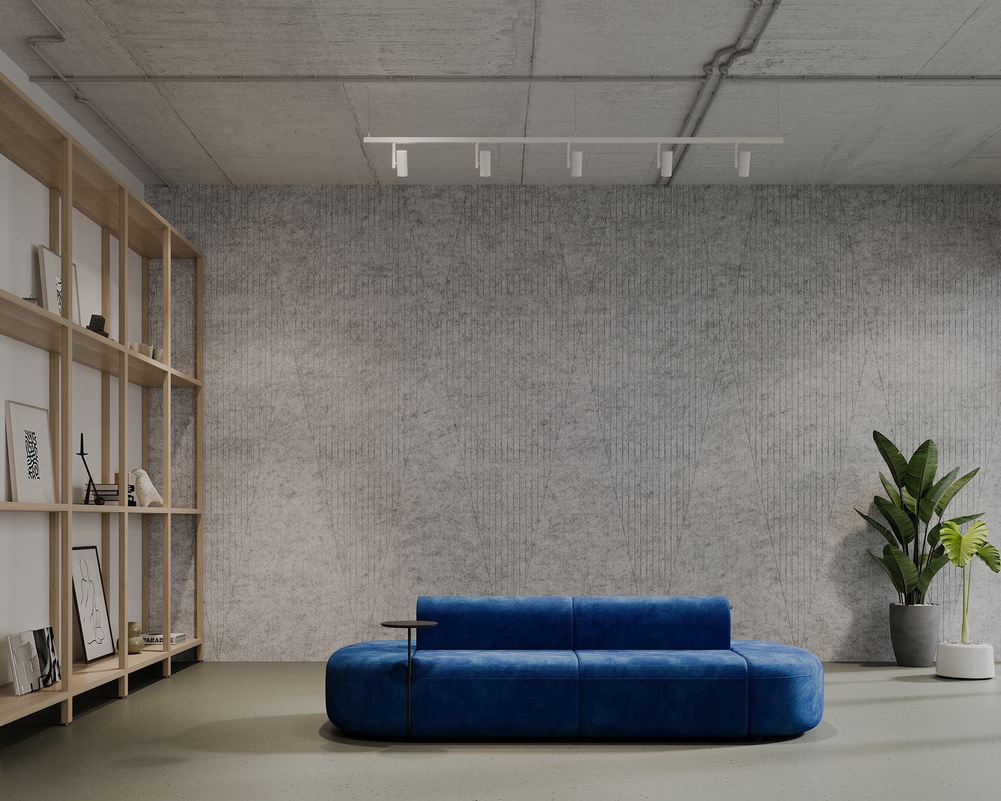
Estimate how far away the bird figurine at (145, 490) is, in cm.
652.0
